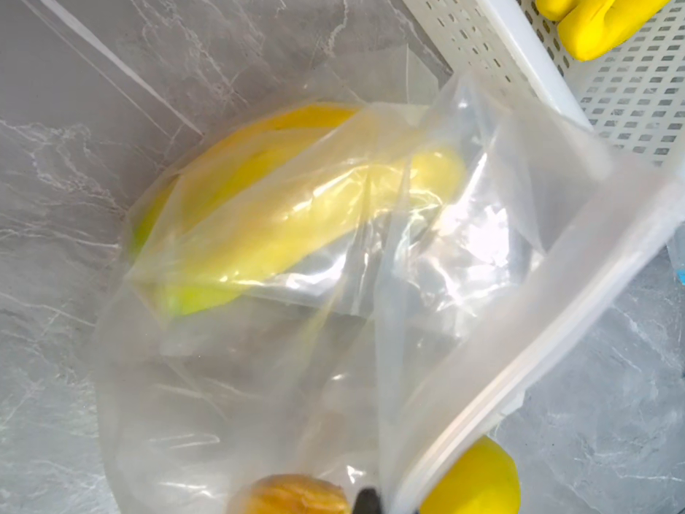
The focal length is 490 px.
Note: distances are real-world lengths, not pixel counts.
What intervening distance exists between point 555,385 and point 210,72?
0.338 meters

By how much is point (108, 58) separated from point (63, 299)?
10.8cm

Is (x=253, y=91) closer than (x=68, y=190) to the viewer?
No

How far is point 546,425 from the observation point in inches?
15.48

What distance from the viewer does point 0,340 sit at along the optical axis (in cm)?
23.4

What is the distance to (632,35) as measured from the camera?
345 millimetres

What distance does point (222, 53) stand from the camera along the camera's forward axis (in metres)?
0.261

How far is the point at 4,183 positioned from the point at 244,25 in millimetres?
133

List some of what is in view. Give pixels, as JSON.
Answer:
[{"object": "zip-top bag", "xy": [262, 383]}]

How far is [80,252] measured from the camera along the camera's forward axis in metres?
0.243

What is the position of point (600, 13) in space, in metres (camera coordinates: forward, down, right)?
(0.284, -0.142, 0.161)

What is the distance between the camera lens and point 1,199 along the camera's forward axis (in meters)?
0.229

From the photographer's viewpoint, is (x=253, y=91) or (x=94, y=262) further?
(x=253, y=91)

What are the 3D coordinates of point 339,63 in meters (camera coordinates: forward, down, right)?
(0.290, -0.109, -0.001)

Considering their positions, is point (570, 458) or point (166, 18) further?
point (570, 458)

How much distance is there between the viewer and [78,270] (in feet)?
0.799

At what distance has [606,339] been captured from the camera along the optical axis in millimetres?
420

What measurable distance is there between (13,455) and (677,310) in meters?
0.535
